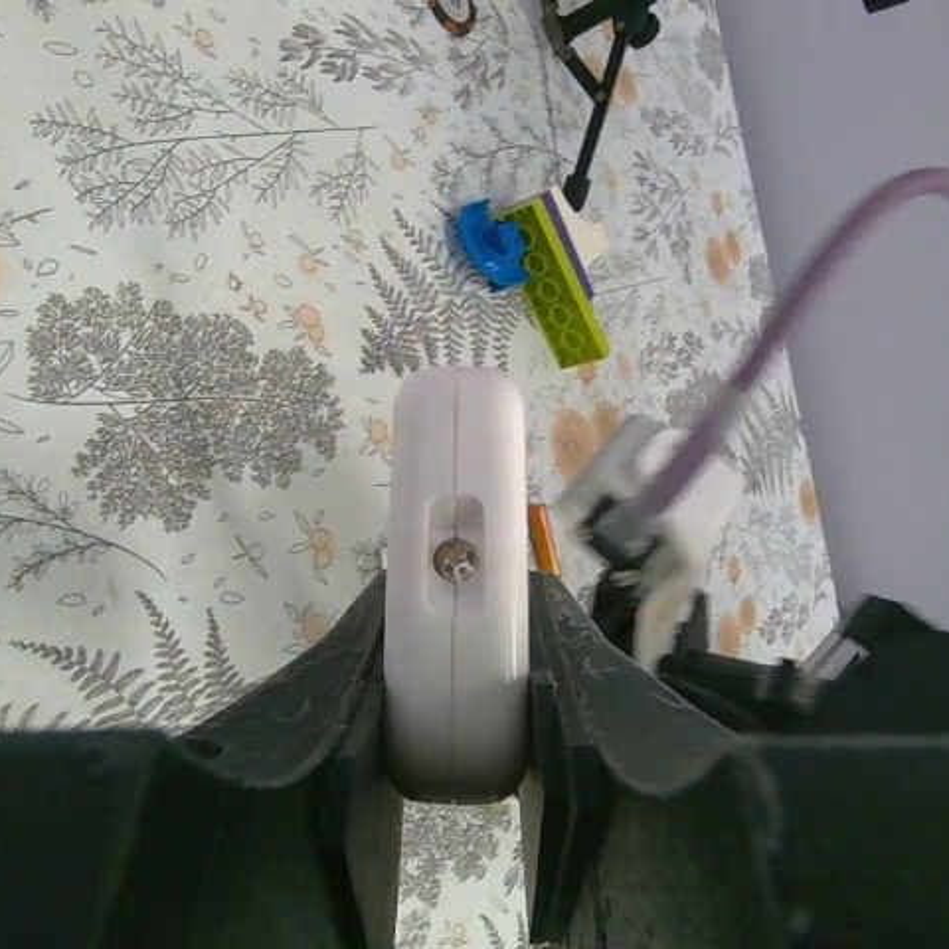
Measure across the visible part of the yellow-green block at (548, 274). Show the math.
Real size ~ 9.4 cm
Endpoints: (521, 208), (584, 362)
Apparent size = sqrt((584 - 521)**2 + (362 - 208)**2) = 166 px
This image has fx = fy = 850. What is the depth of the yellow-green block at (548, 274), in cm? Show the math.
Depth = focal length * real size / apparent size = 850 * 9.4 / 166 = 48.1 cm
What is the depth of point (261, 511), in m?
0.337
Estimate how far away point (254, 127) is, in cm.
35.6
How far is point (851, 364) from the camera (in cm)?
77.9
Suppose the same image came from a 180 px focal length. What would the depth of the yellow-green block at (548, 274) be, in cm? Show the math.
Depth = focal length * real size / apparent size = 180 * 9.4 / 166 = 10.2 cm
